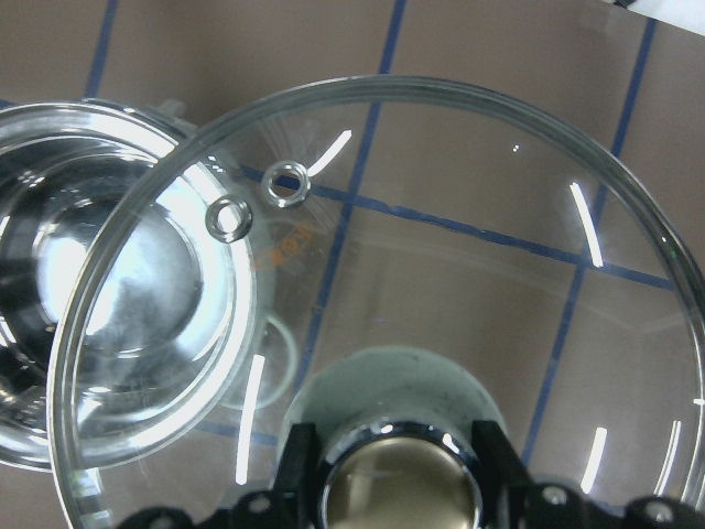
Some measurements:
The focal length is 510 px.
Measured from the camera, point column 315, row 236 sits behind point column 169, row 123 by 0.070 metres.
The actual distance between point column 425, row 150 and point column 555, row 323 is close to 0.209 metres.
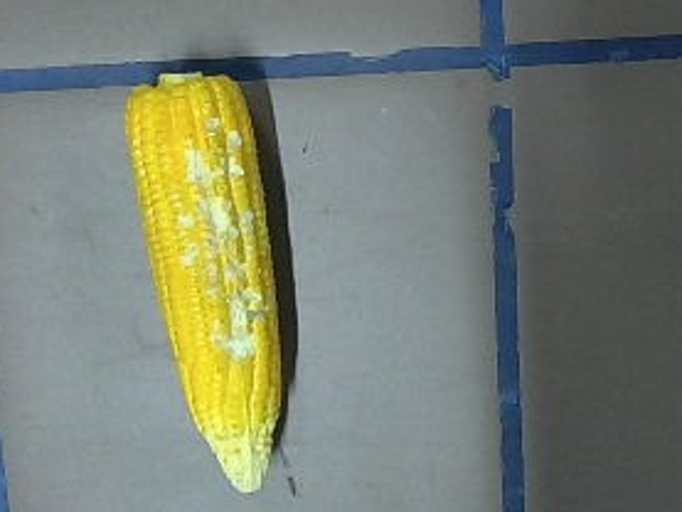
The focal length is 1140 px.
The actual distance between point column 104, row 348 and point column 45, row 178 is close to 0.083 metres.
